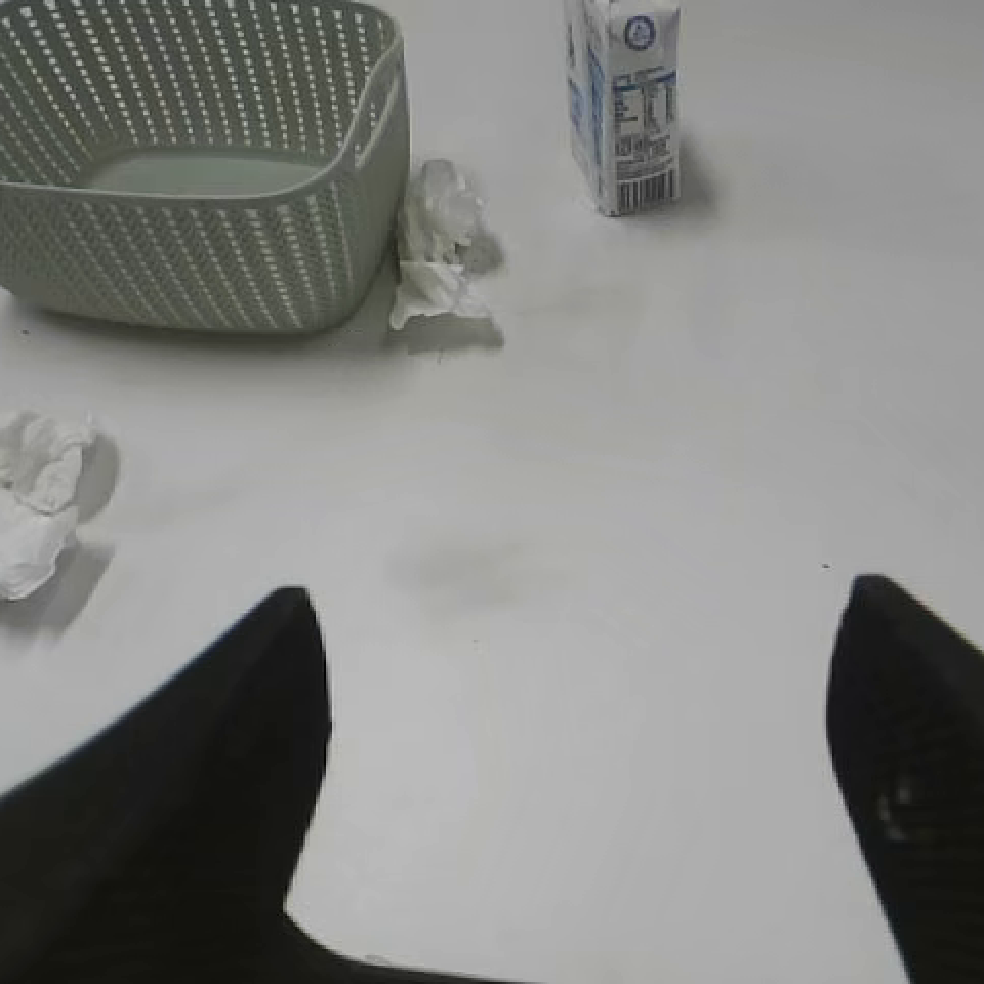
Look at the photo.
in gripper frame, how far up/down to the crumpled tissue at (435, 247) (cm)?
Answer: Move the gripper 3.3 cm down.
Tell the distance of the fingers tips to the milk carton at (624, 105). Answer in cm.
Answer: Approximately 37.7 cm.
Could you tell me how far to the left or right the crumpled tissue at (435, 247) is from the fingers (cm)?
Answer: Approximately 6.2 cm to the left.
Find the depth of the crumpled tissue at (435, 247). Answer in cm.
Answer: Close to 47.1 cm.
